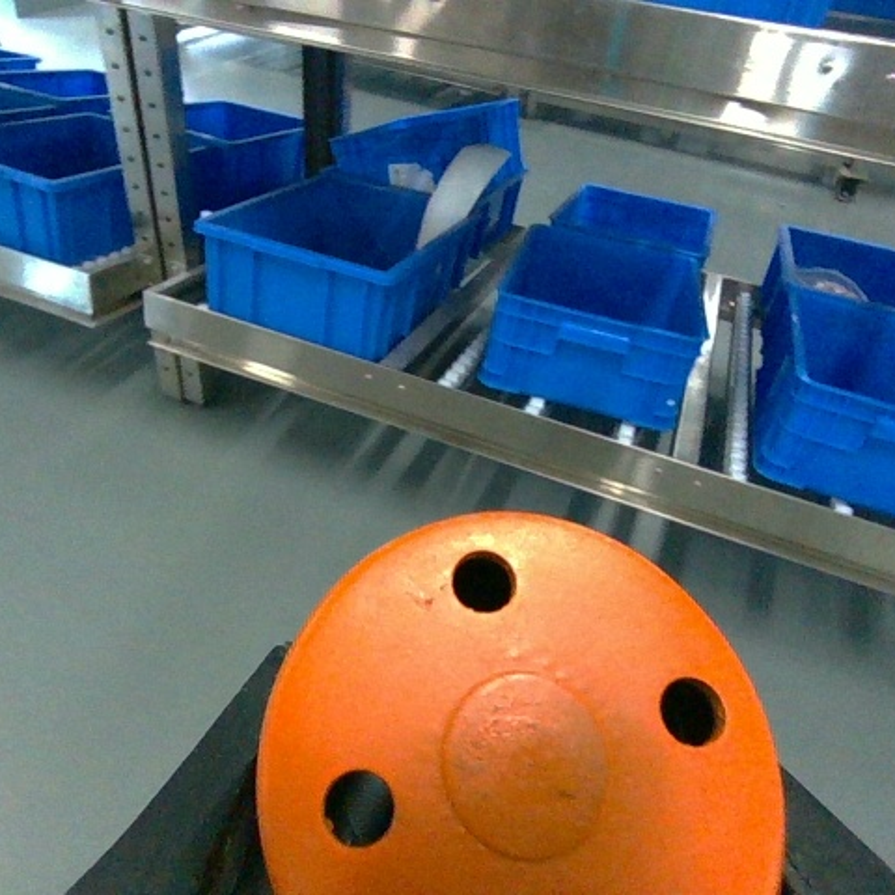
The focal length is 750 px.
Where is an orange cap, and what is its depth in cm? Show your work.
Position in the image: (519, 724)
Opposite edges: (271, 703), (759, 703)
Span in pixels = 759 - 271 = 488 px
Actual span ~ 4.5 cm
Distance from the camera = focal length * actual span / span in pixels = 750 * 4.5 / 488 = 6.9 cm
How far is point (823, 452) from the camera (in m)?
1.056
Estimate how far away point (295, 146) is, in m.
1.913
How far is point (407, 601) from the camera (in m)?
0.070
